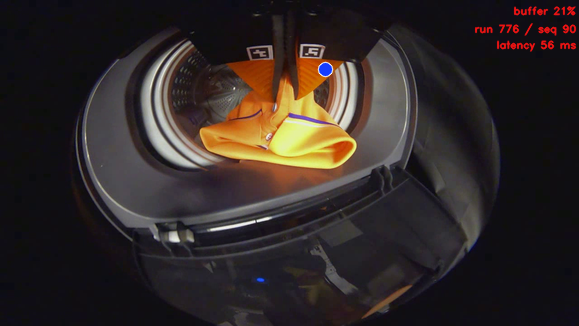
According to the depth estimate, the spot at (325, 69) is 8.6 cm from the camera.
